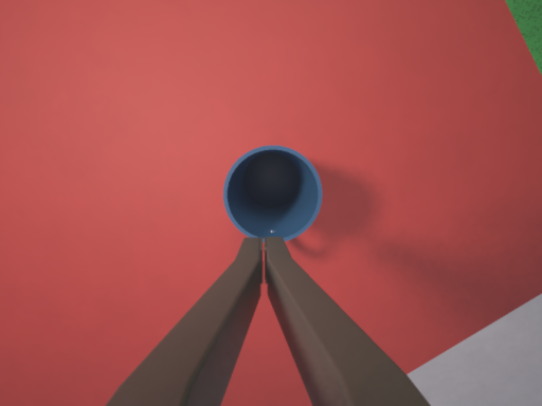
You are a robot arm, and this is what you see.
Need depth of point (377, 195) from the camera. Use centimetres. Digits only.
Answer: 27.9
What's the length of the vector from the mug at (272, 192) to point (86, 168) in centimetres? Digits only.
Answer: 22.1
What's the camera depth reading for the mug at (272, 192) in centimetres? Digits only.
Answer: 27.3
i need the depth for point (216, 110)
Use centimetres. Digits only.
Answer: 25.8
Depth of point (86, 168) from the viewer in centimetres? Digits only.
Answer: 26.9
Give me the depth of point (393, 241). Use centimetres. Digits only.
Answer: 29.1
